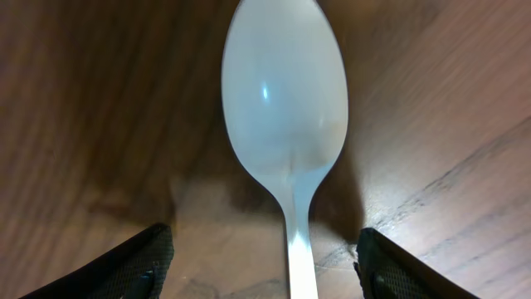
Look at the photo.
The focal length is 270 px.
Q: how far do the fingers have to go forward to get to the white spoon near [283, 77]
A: 0.9 centimetres or so.
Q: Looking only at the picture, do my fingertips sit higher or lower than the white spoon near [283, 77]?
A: The fingertips are lower in the picture.
